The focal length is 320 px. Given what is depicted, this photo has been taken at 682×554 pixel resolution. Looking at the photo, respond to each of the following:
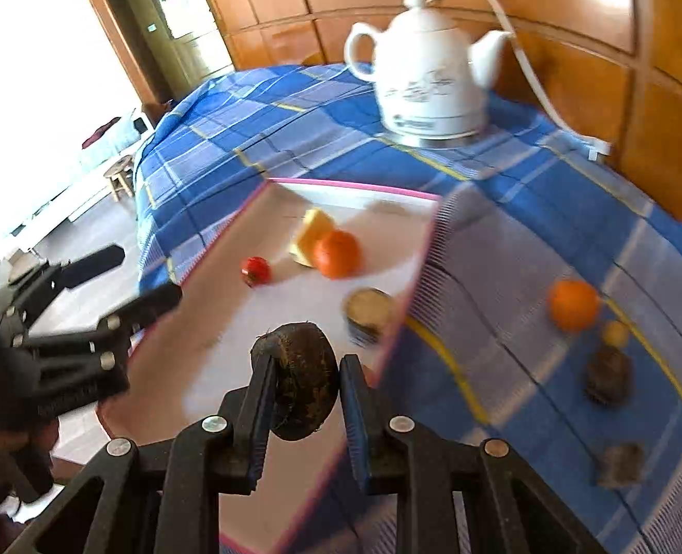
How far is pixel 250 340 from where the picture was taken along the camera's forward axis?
24.2 centimetres

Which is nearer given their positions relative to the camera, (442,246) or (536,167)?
(442,246)

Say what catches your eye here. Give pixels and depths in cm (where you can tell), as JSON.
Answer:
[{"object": "dark brown round fruit", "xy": [298, 383], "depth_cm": 10.8}, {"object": "brown chunk", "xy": [622, 463]}, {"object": "small yellow fruit", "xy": [615, 332]}]

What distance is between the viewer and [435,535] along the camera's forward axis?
4.3 centimetres

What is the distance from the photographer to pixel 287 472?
0.173 m

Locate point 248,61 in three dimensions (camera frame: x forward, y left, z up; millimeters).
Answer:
(1130, 382, 962)

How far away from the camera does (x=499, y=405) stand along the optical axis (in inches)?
7.07

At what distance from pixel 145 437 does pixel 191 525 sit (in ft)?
0.715

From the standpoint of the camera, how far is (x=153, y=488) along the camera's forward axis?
0.185 feet

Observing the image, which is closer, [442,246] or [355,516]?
[355,516]

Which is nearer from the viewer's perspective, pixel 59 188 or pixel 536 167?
pixel 536 167

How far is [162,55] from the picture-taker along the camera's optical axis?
288.8 cm

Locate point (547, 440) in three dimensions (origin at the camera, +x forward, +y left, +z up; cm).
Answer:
(15.6, -14.0, -10.5)

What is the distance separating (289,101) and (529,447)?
681 millimetres

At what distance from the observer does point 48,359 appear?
9.7 cm

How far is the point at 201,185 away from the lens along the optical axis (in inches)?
16.35

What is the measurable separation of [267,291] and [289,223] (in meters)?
0.086

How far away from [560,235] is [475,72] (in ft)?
0.679
